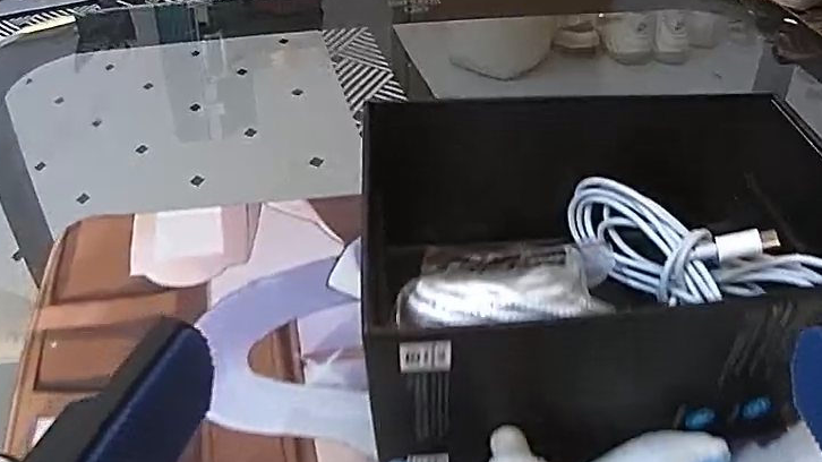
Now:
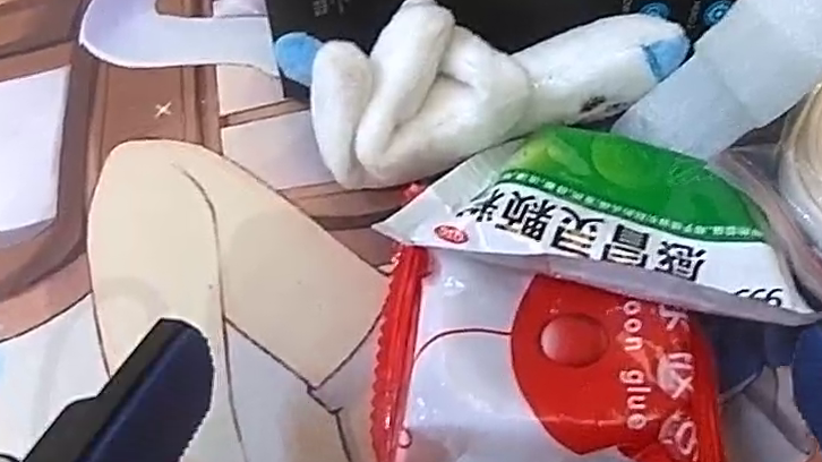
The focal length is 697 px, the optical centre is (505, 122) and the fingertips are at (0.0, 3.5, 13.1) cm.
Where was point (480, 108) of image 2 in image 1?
out of view
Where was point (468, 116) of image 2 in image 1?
out of view
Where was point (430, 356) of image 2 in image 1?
out of view
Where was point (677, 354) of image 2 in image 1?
out of view
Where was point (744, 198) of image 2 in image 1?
out of view
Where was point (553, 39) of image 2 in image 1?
[616, 452]
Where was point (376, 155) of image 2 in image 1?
out of view
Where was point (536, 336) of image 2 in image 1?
out of view
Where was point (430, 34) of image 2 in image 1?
out of view
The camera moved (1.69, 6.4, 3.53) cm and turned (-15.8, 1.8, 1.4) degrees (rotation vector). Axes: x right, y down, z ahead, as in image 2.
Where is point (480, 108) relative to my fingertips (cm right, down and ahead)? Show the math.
In image 1: out of view, so can't triangulate
Estimated depth ≈ 14.9 cm
Right of the camera = (x − centre x) × depth ÷ focal length = (480 − 505) × 14.9 ÷ 697 = -0.5 cm
Down from the camera = (y − centre y) × depth ÷ focal length = (108 − 122) × 14.9 ÷ 697 = -0.3 cm
Offset = (right, down, depth) − fingertips = (-0.5, -0.3, 14.9) − (0.0, 3.5, 13.1) = (-0.5, -3.8, 1.8) cm
Between the fingers? no
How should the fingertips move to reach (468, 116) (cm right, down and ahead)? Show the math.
In image 1: out of view, so can't triangulate
Estimated depth ≈ 14.9 cm
Right of the camera = (x − centre x) × depth ÷ focal length = (468 − 505) × 14.9 ÷ 697 = -0.8 cm
Down from the camera = (y − centre y) × depth ÷ focal length = (116 − 122) × 14.9 ÷ 697 = -0.1 cm
Offset = (right, down, depth) − fingertips = (-0.8, -0.1, 14.9) − (0.0, 3.5, 13.1) = (-0.8, -3.6, 1.8) cm
Between the fingers? no
